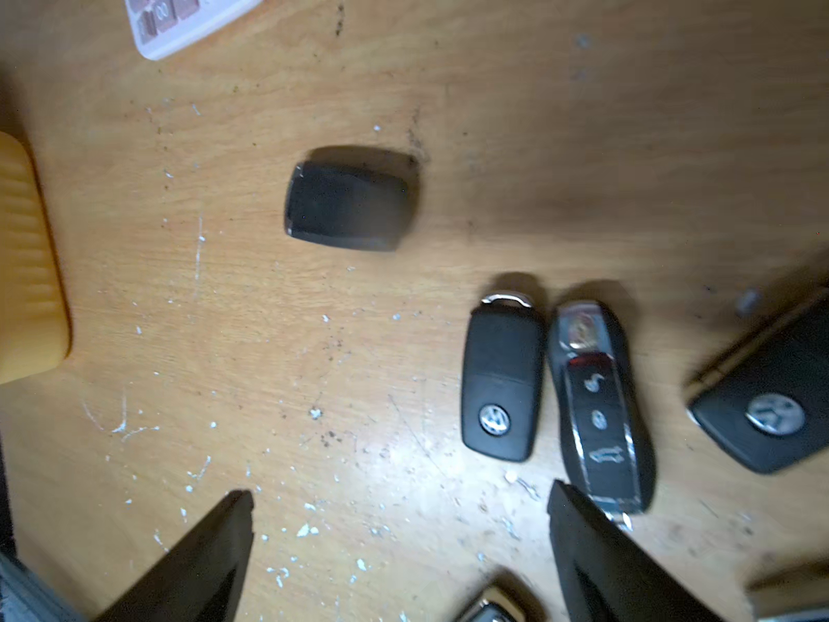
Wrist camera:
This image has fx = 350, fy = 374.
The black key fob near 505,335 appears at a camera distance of 0.144m.
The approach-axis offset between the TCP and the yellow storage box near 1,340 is 0.192m.
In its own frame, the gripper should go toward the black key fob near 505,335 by 0.046m right and 0.014m up.
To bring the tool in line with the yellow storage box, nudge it left.
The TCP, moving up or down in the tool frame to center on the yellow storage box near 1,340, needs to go 0.070m down.
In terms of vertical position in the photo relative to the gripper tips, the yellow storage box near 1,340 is further up.
